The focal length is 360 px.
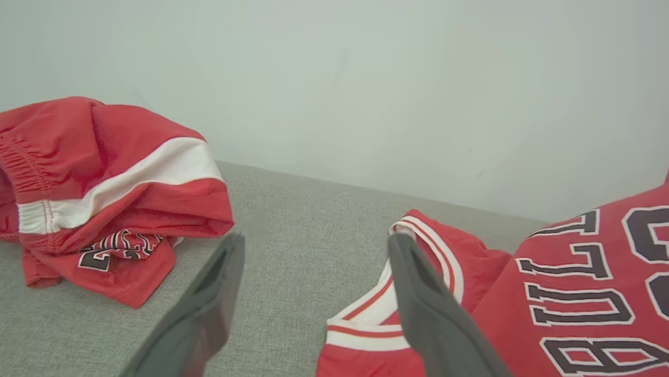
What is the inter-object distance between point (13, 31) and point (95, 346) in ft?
2.019

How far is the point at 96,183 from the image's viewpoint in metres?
0.226

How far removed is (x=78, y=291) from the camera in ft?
0.712

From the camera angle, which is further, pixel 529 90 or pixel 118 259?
pixel 529 90

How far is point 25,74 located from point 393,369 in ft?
2.353

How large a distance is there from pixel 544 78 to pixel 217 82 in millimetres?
501

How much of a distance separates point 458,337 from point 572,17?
2.086ft

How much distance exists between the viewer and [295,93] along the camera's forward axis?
58.8 centimetres

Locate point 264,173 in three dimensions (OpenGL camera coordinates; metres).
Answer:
(-0.086, 0.018, -0.446)

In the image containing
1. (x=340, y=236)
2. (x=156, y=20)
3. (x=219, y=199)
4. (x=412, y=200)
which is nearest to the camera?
(x=219, y=199)

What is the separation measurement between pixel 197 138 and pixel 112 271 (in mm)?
110

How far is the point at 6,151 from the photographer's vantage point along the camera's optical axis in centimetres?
19.4

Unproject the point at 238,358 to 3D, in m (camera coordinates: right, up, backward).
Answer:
(-0.056, -0.099, -0.198)

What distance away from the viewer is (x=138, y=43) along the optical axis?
0.560 m

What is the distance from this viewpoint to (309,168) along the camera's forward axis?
630mm

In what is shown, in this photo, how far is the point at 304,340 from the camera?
0.714 ft

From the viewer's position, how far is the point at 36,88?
580 millimetres

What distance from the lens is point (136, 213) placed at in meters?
0.237

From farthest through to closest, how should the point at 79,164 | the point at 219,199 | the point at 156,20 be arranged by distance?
the point at 156,20 → the point at 219,199 → the point at 79,164

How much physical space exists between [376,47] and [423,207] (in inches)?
10.56

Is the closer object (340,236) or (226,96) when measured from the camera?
(340,236)

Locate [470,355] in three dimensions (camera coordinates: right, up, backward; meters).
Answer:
(0.027, -0.033, -0.069)
